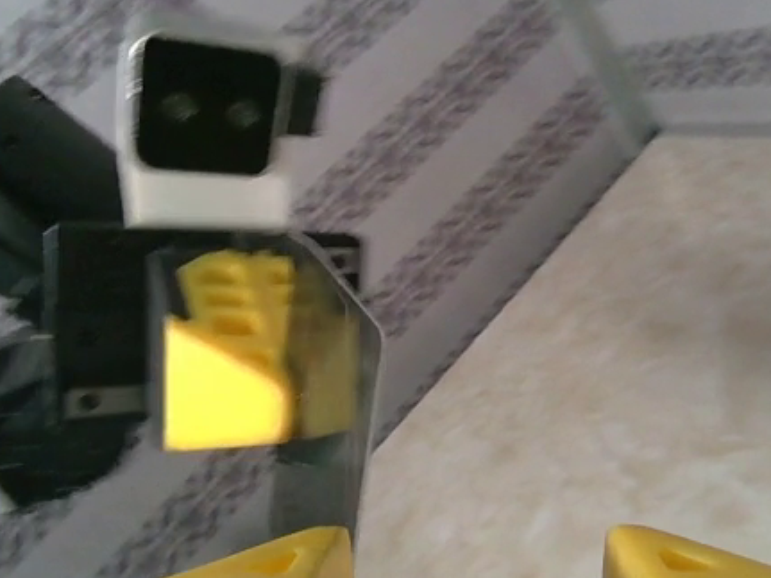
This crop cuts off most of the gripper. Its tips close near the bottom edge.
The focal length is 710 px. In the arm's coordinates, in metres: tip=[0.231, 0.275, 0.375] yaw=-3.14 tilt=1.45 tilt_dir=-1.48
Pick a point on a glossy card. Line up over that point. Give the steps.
Glossy card: at (328, 475)
Spot straight below the gripper: below the image
Offset right in the image ≈ -0.044 m
Offset up in the image ≈ 0.044 m
Image right, in the arm's axes = (cos(yaw), sin(yaw)) = (cos(-3.14), sin(-3.14)) = (-1.000, -0.002)
Image up, in the arm's axes = (-sin(yaw), cos(yaw)) = (0.002, -1.000)
Move = offset right × image right + offset up × image up = -0.044 × (-1.000, -0.002) + 0.044 × (0.002, -1.000) = (0.044, -0.044) m
Target = tip + move = (0.231, 0.275) + (0.044, -0.044) = (0.275, 0.231) m
Distance to move = √(0.044² + (-0.044)²) = 0.062 m
Lined up to begin with (within 0.02 m)? 0.062 ≥ 0.02, so no
